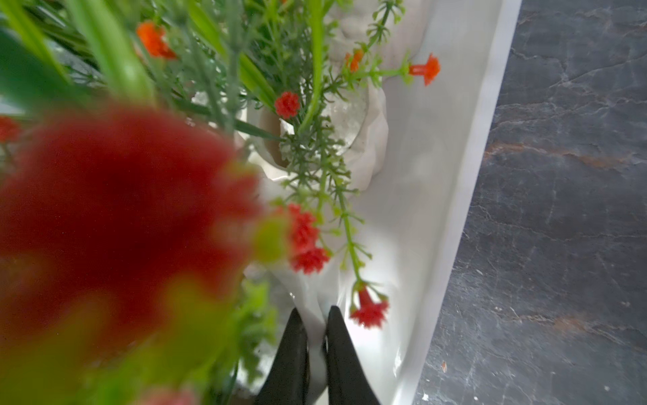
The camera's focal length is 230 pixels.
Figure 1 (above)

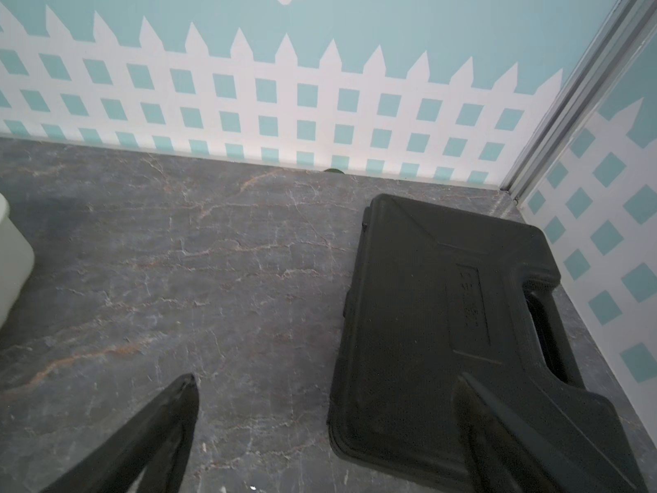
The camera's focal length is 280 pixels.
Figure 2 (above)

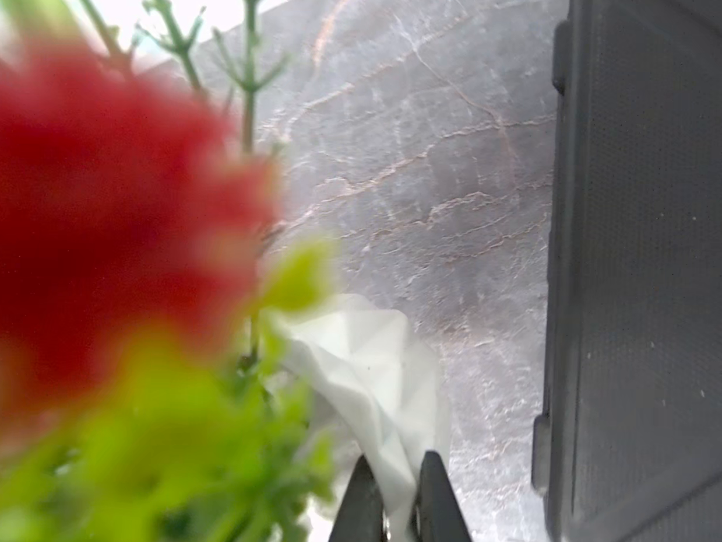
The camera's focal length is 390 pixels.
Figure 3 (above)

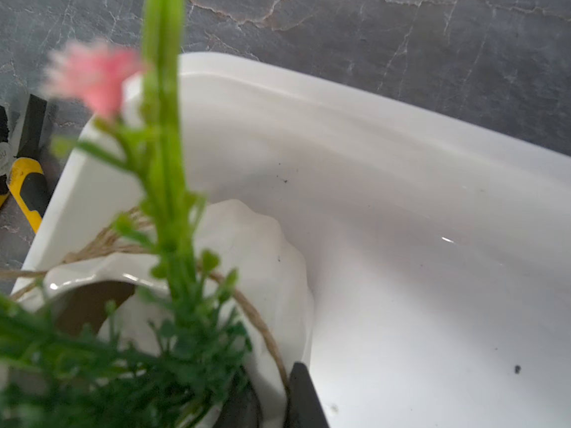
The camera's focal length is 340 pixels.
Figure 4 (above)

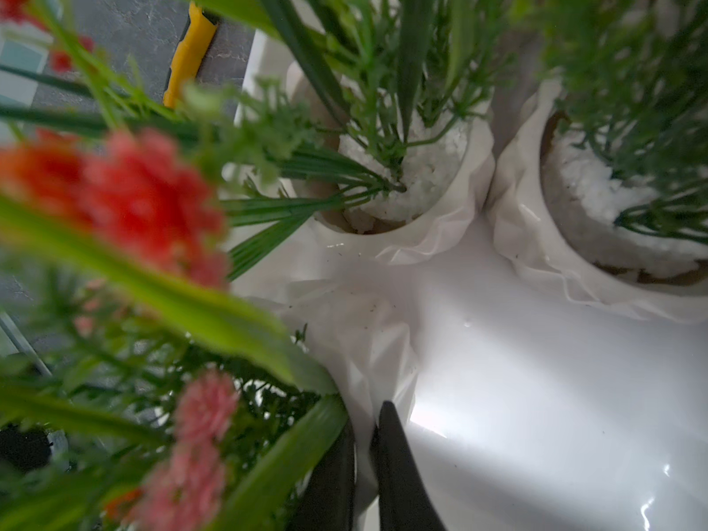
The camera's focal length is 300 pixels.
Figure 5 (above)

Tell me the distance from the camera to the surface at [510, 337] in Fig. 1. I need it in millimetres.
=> 153
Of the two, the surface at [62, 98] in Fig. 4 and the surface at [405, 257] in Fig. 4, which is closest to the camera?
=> surface at [405, 257] in Fig. 4
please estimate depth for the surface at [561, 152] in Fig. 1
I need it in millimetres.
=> 154
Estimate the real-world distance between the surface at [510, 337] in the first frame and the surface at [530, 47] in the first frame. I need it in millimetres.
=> 192
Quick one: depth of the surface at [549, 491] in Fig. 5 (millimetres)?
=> 153
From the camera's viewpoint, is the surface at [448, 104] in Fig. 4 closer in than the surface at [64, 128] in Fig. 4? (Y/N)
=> Y
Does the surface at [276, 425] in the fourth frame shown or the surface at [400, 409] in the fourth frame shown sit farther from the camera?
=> surface at [400, 409] in the fourth frame shown
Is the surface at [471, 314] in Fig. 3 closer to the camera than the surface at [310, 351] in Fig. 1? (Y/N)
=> N
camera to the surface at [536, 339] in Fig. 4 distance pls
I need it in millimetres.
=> 138
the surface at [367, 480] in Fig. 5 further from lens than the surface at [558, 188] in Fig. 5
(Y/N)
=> N
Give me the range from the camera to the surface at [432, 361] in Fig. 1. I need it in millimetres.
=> 165
